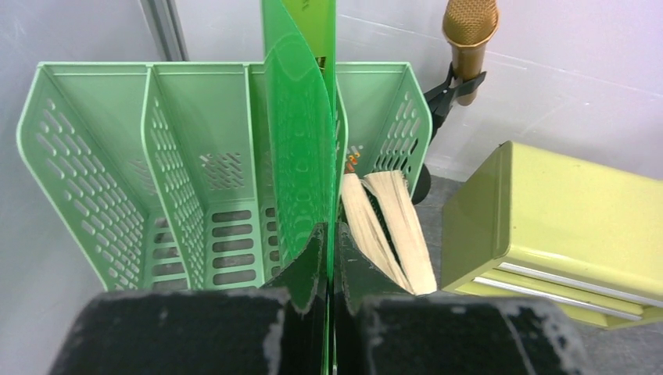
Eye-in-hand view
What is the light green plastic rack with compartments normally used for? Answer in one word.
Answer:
Organizing
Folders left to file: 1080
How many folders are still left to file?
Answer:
1080 folders
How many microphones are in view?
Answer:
There is one microphone in view.
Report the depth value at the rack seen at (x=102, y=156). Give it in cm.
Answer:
About 35.9 cm
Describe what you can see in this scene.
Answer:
A black gripper is at the bottom of the view, with a thin bright green sheet or folder standing upright at its fingers. Behind it is a light green plastic rack with slotted dividers, with two pale, wood-like pieces toward its right side. A gold microphone on a black holder and a yellow-green box are on the right, against a pale wall.
